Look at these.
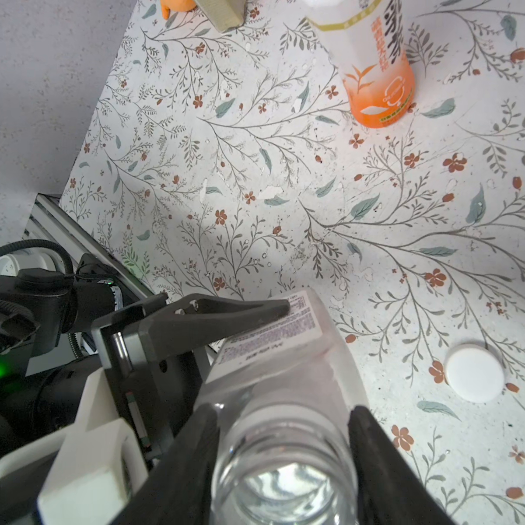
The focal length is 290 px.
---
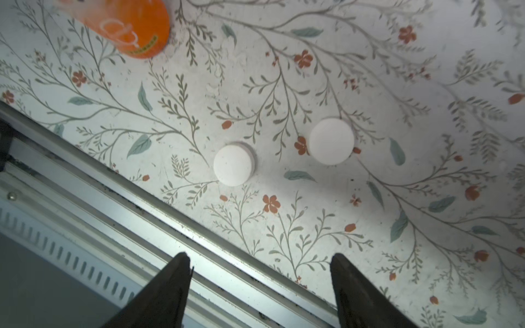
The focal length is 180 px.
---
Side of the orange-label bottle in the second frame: left.
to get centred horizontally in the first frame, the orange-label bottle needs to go left.
